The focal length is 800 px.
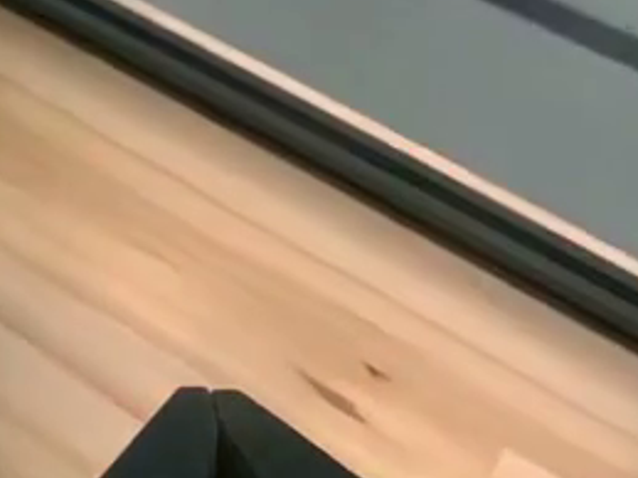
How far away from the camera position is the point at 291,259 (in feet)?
1.124

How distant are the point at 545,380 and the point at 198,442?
0.912 ft

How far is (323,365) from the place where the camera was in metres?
0.323

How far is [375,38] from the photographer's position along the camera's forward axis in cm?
138.2

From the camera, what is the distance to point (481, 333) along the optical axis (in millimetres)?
344

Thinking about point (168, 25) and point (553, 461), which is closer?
point (553, 461)

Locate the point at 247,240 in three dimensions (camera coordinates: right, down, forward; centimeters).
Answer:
(-3.1, 0.1, 34.2)

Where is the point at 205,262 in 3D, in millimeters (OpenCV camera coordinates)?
(-48, 10, 334)

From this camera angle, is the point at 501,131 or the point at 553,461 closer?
the point at 553,461

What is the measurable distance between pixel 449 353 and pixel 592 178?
1.079 m

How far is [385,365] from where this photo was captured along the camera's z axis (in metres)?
0.329

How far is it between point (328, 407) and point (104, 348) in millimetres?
91

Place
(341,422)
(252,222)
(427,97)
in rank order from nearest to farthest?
(341,422) → (252,222) → (427,97)

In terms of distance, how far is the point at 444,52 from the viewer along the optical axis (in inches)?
54.89

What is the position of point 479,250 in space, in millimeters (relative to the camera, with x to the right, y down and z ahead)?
(65, 5, 357)

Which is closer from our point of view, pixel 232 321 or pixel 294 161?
pixel 232 321

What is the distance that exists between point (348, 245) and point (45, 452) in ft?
0.500

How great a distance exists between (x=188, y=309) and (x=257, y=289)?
30mm

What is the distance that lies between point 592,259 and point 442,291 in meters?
0.060

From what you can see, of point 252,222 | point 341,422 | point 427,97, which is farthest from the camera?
point 427,97

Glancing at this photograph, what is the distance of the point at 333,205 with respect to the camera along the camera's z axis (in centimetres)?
35.8

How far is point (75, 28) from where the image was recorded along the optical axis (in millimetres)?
365

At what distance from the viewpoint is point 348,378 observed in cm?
32.3
